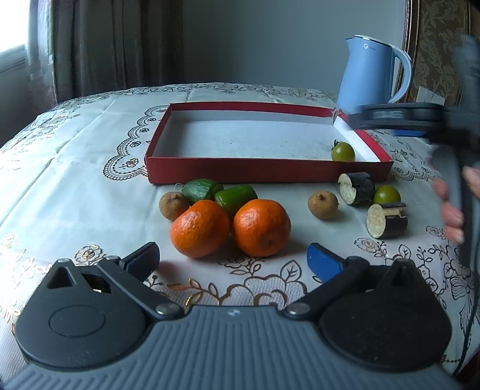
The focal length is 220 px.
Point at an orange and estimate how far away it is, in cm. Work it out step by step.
Location: (262, 226)
Opposite edges: (232, 228), (290, 228)
Size in pixels = 290 − 232 = 58 px
True size ≈ 4.3 cm
Distance from the camera = focal length × true size ÷ size in pixels = 220 × 4.3 ÷ 58 = 16.3 cm
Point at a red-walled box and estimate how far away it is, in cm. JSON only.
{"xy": [220, 141], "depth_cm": 31.6}
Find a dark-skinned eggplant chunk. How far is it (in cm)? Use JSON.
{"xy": [387, 221], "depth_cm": 16.8}
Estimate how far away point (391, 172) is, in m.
0.294
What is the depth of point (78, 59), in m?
0.560
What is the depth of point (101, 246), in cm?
16.3
